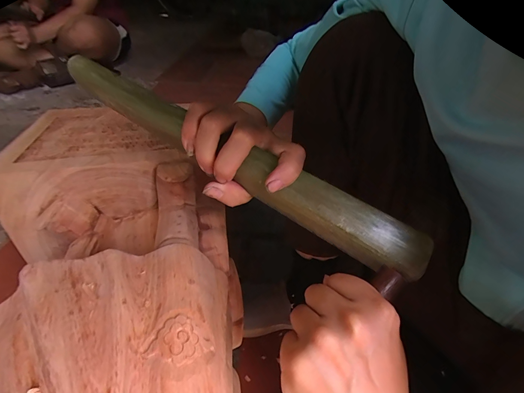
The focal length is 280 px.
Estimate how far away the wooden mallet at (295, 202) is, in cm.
22.4
